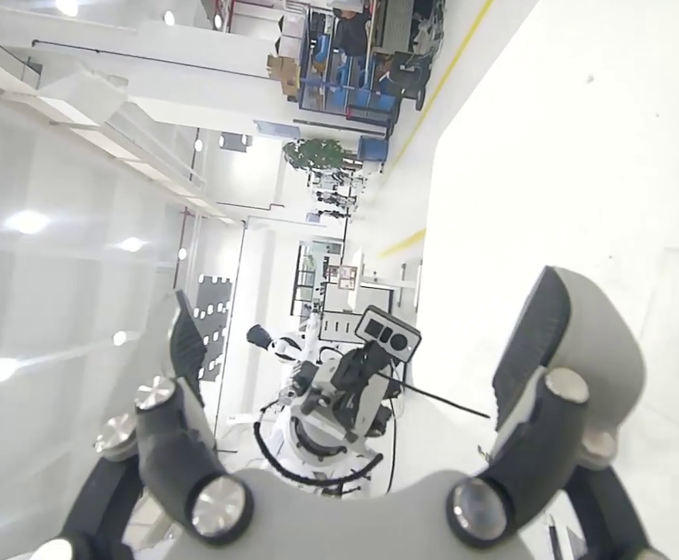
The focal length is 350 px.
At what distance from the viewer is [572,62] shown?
34.8 centimetres

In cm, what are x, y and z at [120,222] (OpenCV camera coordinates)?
(-380.7, -102.7, 614.2)

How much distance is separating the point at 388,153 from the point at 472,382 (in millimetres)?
5317

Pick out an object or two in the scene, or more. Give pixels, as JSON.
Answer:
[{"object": "black zip tie", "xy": [448, 402]}]

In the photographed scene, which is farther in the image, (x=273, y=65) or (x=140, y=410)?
(x=273, y=65)

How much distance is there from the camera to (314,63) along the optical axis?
4.746 m

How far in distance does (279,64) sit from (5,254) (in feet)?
14.055

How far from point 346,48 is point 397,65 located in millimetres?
1043

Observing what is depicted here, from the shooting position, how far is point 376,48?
3751 millimetres

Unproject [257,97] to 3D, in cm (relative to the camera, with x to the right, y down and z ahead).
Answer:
(-122.1, -274.5, 506.5)

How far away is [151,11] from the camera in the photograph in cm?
537.7

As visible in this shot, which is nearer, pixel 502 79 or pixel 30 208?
pixel 502 79

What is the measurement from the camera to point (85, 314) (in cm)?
561.1

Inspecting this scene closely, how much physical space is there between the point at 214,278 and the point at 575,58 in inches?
314.39

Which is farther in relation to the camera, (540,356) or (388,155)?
(388,155)

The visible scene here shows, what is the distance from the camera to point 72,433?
554.9 cm

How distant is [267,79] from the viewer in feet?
16.503

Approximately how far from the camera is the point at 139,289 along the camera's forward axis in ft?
21.796
